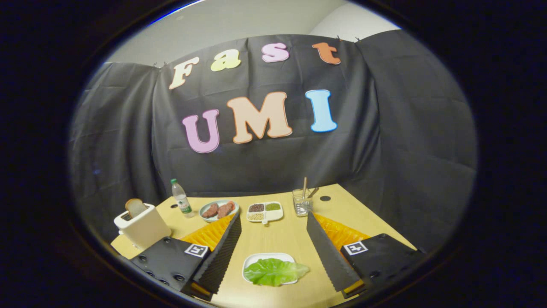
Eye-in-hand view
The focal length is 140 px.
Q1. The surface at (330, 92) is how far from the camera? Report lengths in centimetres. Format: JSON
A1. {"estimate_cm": 79.6}

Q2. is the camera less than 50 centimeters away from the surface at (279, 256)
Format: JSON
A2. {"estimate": true}

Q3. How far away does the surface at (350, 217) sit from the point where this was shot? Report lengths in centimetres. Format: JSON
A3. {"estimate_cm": 48.2}

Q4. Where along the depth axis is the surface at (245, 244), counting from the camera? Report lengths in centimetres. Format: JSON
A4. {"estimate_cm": 39.4}

